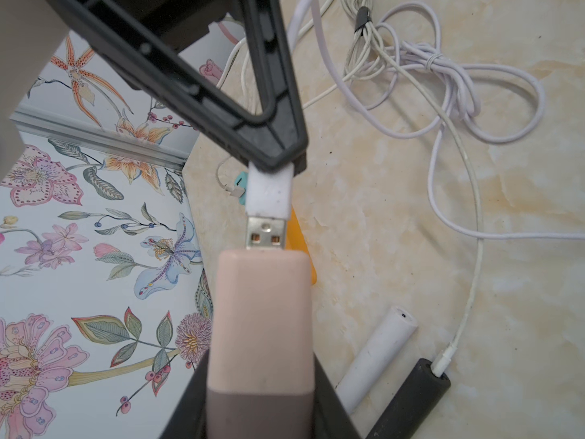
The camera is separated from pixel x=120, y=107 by 60.0 centimeters.
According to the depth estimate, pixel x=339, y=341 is 31.2 centimeters from the camera.
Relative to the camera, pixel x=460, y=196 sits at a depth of 24.6 centimeters.
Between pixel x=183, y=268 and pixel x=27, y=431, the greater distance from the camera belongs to pixel x=183, y=268.
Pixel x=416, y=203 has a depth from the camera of 27.1 centimeters.
